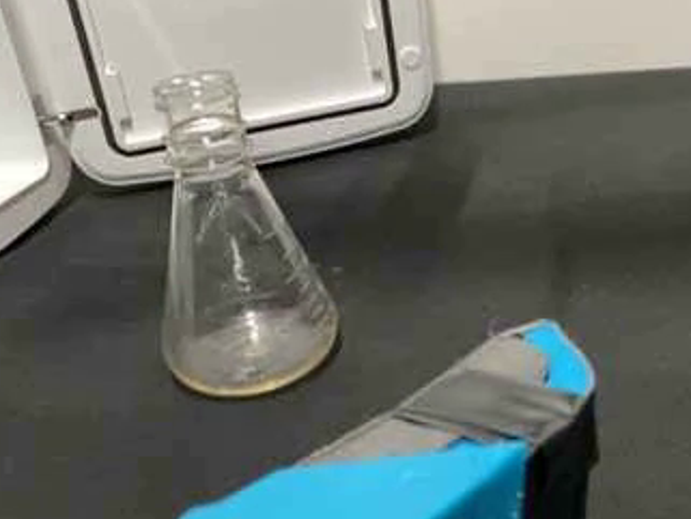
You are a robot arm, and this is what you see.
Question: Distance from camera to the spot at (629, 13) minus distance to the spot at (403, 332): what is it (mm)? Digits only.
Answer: 315

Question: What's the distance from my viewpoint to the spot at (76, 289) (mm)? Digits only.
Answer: 562

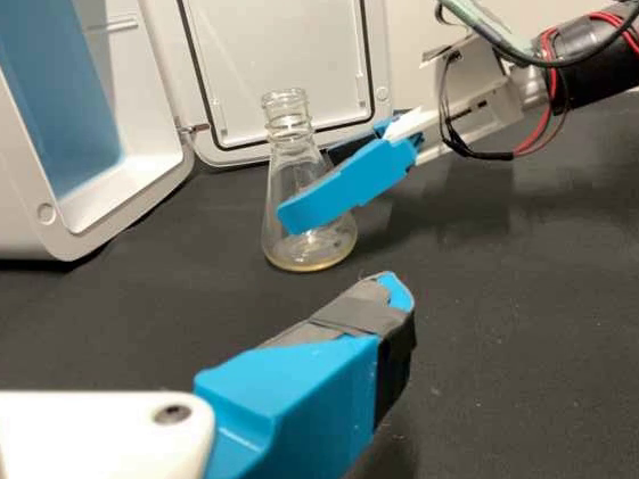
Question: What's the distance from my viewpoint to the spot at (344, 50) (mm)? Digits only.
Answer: 633

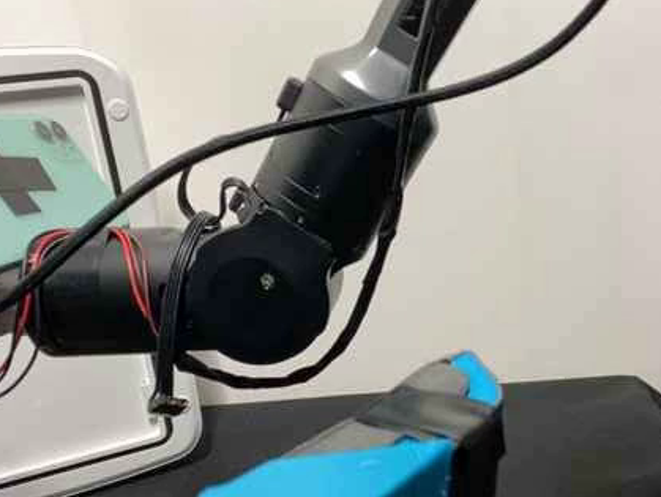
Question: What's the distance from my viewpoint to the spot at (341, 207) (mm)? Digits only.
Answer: 268

